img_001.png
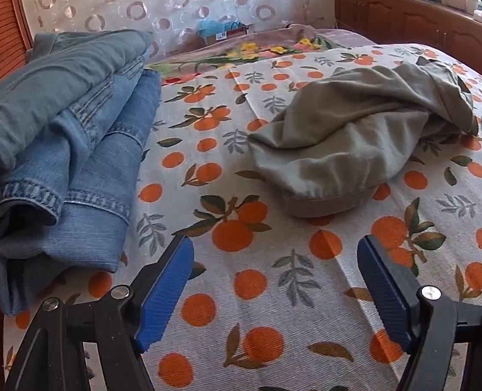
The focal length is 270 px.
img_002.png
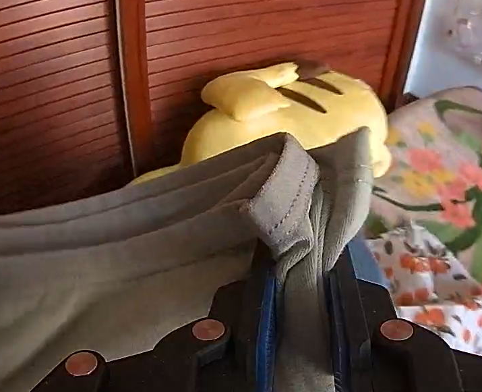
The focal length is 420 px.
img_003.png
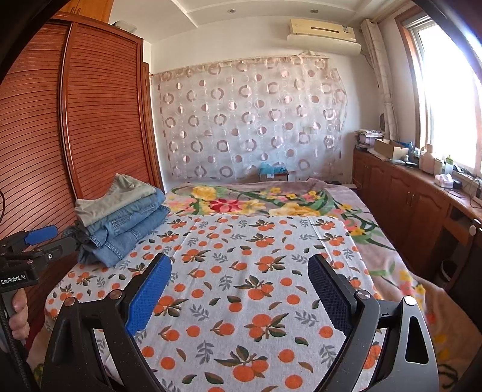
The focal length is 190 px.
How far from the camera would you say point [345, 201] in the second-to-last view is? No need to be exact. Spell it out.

Eleven centimetres.

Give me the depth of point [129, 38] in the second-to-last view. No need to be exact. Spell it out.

Sixty-two centimetres.

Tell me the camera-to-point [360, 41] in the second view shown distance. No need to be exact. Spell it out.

Ninety-one centimetres.

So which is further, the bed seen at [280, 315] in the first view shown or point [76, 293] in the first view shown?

Point [76, 293] in the first view shown.

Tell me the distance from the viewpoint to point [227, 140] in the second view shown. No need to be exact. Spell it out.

Fifty-seven centimetres.

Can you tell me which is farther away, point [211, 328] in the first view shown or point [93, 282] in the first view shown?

Point [93, 282] in the first view shown.

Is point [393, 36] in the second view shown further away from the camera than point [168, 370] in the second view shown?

Yes.

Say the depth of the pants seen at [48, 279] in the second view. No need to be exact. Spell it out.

Fifteen centimetres.

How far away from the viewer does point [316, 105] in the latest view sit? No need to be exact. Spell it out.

One hundred seventy-five centimetres.

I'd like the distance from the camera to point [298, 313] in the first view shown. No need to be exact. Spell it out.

Thirteen centimetres.

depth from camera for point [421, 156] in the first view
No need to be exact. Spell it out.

Eighteen centimetres.

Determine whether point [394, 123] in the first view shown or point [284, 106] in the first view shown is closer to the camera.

Point [394, 123] in the first view shown.

